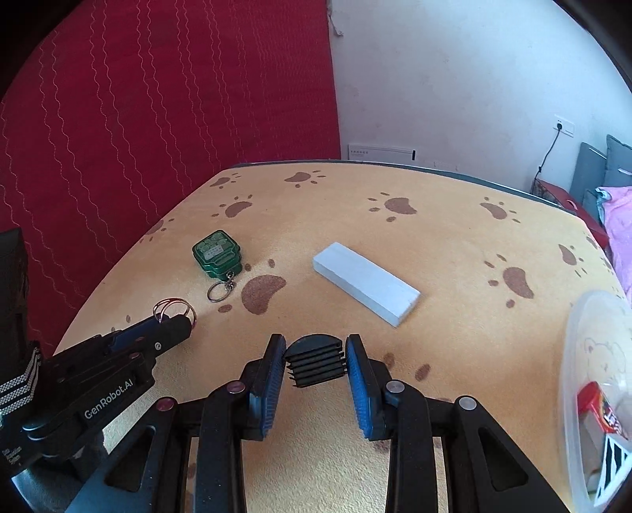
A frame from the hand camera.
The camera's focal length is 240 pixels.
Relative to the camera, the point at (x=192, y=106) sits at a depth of 36 centimeters.
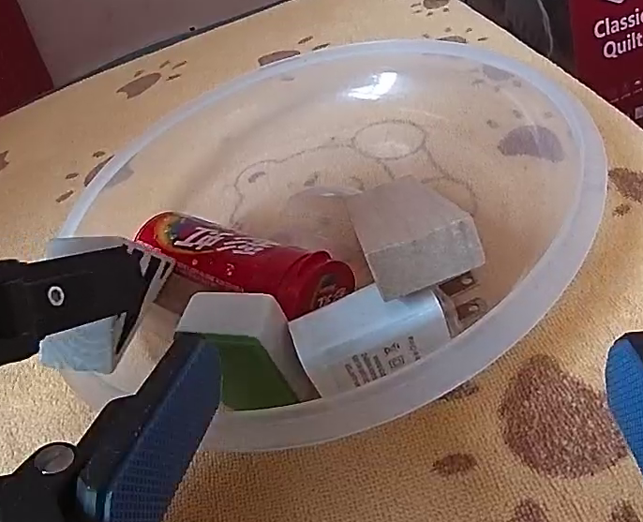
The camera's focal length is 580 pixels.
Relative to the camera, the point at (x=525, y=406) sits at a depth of 16 centimeters.
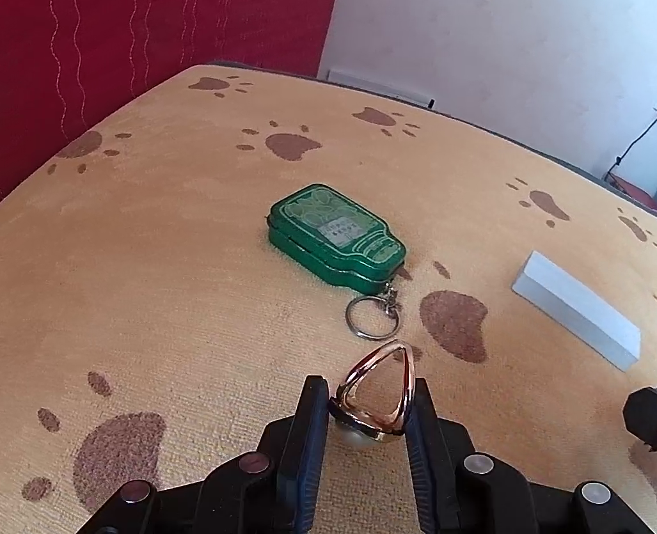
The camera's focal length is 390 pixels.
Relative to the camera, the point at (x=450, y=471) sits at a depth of 7 centimeters.
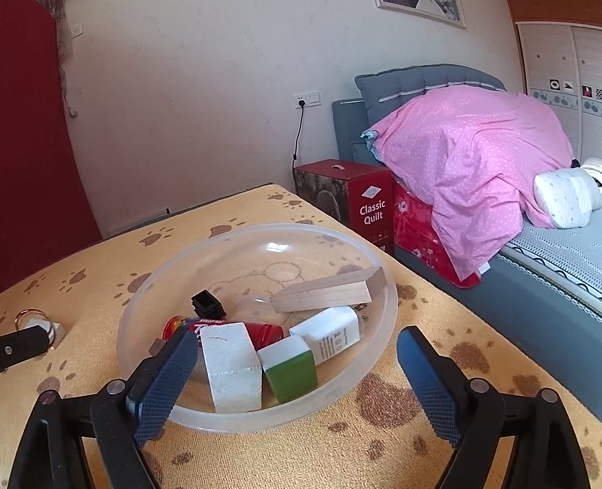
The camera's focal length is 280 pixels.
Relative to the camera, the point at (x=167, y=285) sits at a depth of 26 centimeters.
